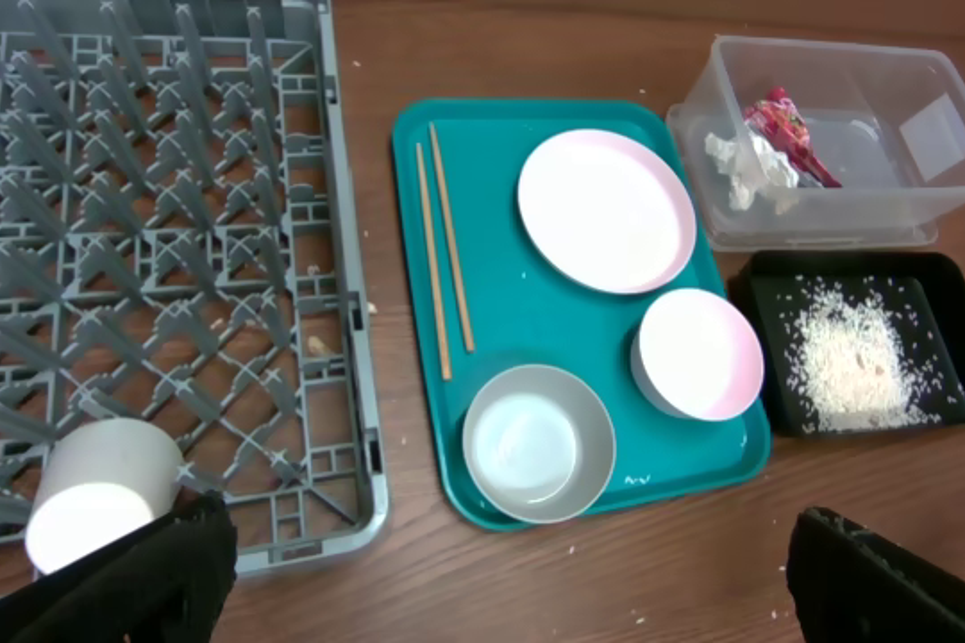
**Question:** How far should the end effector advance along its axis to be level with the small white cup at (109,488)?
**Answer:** roughly 6.5 inches

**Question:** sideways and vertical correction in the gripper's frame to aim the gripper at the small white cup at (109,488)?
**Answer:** left: 8.5 inches; down: 5.6 inches

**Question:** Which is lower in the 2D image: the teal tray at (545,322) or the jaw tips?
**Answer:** the jaw tips

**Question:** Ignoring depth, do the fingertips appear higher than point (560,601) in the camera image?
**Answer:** yes

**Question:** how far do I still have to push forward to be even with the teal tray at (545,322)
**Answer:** roughly 16.0 inches

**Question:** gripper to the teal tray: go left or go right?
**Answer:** right

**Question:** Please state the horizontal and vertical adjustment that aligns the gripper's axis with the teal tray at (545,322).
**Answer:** right: 1.1 inches; down: 6.4 inches

